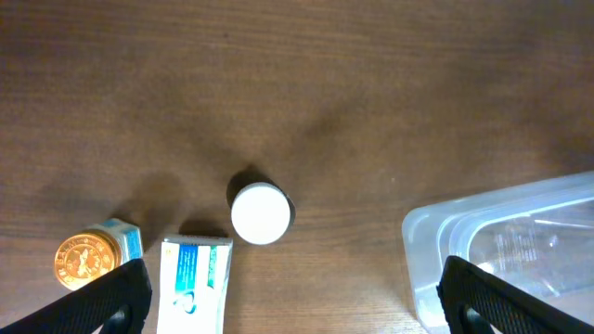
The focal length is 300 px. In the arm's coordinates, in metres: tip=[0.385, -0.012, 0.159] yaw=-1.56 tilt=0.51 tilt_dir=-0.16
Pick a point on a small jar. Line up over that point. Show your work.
Small jar: pixel (96, 250)
Where the gripper would land: (284, 237)
Gap right in the picture ≈ -0.122 m
Gap up in the picture ≈ -0.019 m
Picture right, in the arm's axes = (cos(yaw), sin(yaw)) = (cos(-1.56), sin(-1.56)) = (0.011, -1.000)
Picture up, in the arm's axes = (-sin(yaw), cos(yaw)) = (1.000, 0.011)
Move = gap right * picture right + gap up * picture up = -0.122 * (0.011, -1.000) + (-0.019) * (1.000, 0.011) = (-0.020, 0.122) m
Target = tip + move = (0.385, -0.012) + (-0.020, 0.122) = (0.365, 0.110) m
Length of the move = sqrt((-0.020)^2 + 0.122^2) = 0.124 m
Already lined up (within 0.02 m)? 0.124 >= 0.02, so no
